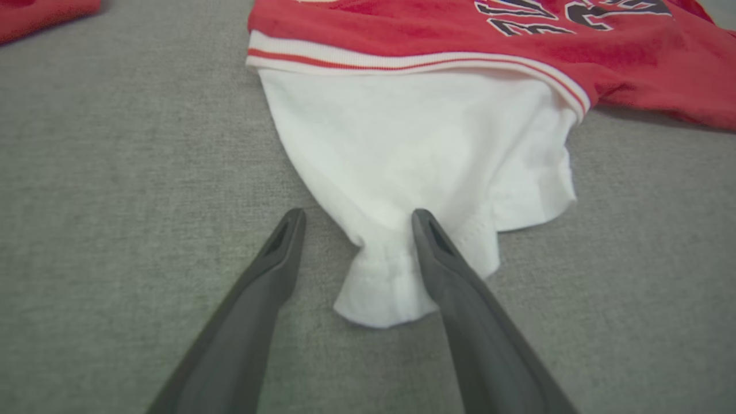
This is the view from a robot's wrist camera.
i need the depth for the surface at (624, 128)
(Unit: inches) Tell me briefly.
Approximately 6 inches.
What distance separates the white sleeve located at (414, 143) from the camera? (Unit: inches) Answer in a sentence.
It's roughly 5 inches from the lens.
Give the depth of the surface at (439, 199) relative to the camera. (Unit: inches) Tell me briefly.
About 5 inches from the camera.
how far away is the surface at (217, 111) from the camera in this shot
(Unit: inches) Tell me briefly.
Maybe 5 inches.
